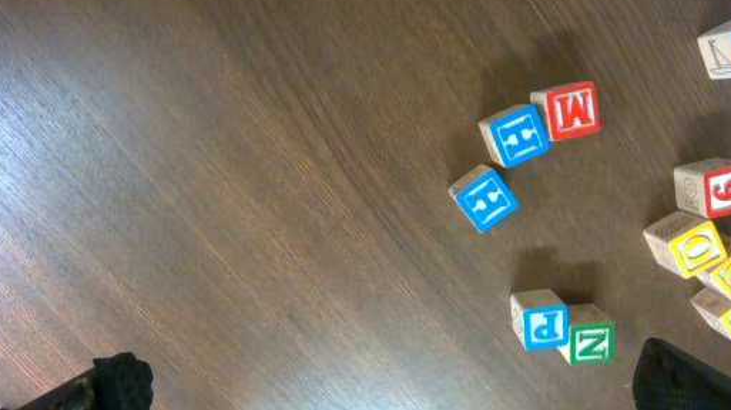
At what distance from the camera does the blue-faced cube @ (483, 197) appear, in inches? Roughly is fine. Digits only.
11
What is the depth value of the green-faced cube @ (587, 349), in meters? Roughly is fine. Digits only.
0.31
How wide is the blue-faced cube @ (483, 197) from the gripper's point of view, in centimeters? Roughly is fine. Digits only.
3
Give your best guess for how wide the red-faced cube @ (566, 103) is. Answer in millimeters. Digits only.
33
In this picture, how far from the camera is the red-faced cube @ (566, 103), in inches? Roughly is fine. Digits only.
11
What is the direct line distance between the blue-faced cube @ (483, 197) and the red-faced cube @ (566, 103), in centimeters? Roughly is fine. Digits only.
7
